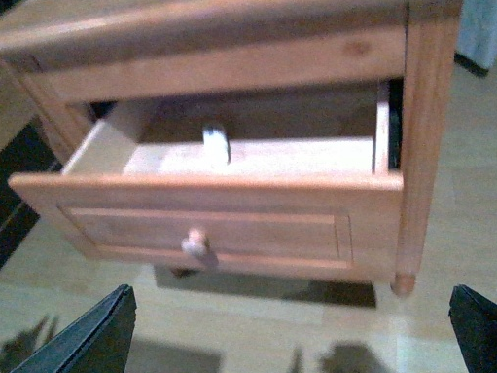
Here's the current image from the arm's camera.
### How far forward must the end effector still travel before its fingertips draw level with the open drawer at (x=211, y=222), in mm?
244

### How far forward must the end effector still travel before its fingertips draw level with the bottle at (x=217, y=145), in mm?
371

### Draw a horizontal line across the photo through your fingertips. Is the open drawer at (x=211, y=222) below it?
no

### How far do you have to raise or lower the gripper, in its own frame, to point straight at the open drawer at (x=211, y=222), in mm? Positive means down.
126

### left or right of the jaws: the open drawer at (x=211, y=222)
left

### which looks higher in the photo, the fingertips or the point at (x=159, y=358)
the fingertips

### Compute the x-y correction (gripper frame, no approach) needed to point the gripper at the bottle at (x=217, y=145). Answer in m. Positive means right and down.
[-0.060, 0.095]

